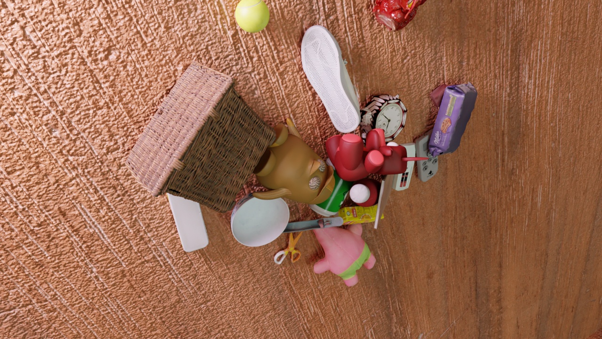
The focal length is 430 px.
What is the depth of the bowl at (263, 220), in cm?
104.2
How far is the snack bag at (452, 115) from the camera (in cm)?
116.8
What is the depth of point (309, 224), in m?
1.074
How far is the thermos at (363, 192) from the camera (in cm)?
107.9
